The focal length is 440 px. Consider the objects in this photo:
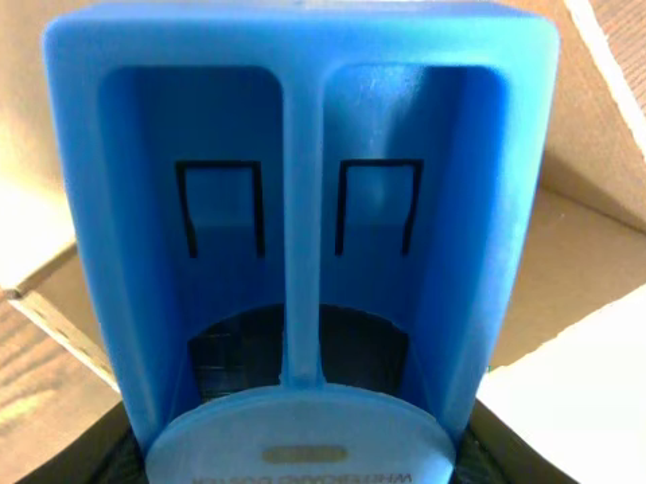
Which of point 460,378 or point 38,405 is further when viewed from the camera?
point 38,405

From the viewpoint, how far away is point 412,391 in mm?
78

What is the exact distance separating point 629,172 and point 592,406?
0.22 meters

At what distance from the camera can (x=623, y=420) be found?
0.31 metres

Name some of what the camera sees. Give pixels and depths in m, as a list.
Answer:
- blue eraser [295,202]: 0.051 m

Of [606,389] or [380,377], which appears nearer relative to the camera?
[380,377]

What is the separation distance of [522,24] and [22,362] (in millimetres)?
320

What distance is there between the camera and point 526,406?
0.977 feet

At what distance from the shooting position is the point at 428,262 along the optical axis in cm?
7.2

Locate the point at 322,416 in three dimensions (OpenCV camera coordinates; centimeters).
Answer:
(0.0, 2.4, 6.1)

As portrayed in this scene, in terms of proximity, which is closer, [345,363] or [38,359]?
[345,363]

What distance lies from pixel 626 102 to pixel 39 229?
18.1 centimetres

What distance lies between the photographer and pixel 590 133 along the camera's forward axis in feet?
0.50

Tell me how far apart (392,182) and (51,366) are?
28.6 centimetres

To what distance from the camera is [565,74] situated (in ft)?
0.46

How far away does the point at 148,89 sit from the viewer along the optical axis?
54mm

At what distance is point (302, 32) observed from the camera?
4.3 centimetres

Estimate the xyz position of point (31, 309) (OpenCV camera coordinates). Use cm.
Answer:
(-9.8, 2.3, 14.1)
